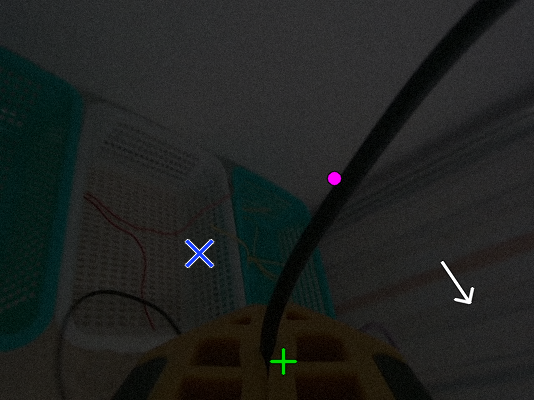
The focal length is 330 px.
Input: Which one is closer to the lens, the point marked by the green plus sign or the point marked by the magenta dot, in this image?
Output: The point marked by the green plus sign
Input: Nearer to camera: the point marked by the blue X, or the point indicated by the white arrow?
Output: The point marked by the blue X
